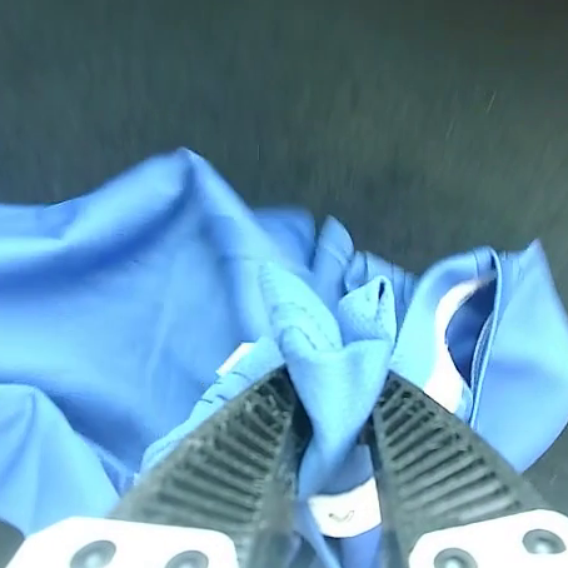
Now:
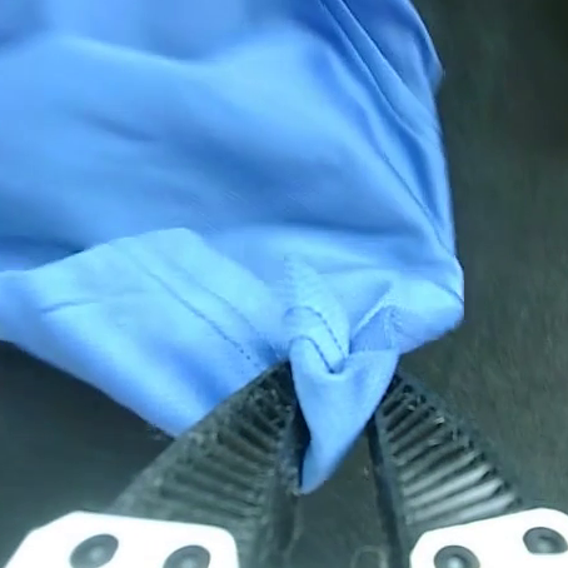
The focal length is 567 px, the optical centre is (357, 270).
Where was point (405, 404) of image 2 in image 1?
on the gripper
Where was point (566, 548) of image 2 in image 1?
on the gripper
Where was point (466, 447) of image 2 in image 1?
on the gripper
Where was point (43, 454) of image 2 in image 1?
out of view
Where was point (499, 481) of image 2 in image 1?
on the gripper
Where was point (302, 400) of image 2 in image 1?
moved
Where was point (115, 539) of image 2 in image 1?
on the gripper
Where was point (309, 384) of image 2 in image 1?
moved
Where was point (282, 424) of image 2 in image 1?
on the gripper
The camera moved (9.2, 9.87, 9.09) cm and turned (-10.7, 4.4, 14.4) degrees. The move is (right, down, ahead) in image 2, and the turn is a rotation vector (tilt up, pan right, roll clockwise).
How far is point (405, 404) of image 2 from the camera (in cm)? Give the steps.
Match in image 1: it moves with the camera, so can't triangulate
Estimated depth ≈ 11.0 cm
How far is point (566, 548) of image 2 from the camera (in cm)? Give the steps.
Match in image 1: it moves with the camera, so can't triangulate
Estimated depth ≈ 7.5 cm
